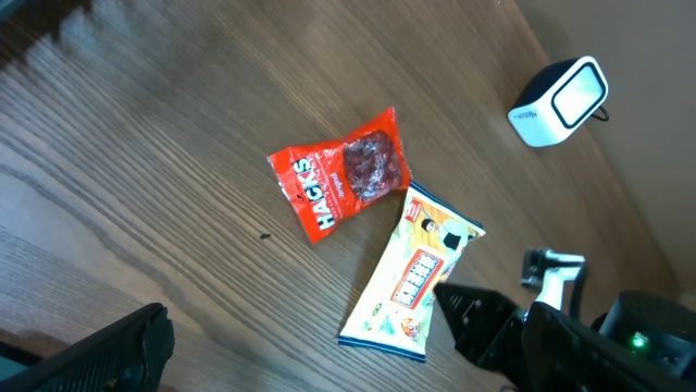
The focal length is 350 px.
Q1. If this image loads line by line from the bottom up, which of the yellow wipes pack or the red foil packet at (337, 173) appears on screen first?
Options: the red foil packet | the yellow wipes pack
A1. the yellow wipes pack

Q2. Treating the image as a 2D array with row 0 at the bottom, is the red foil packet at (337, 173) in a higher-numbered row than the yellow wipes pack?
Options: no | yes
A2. yes

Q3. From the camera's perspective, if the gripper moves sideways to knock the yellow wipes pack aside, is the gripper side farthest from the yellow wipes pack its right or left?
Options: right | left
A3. left

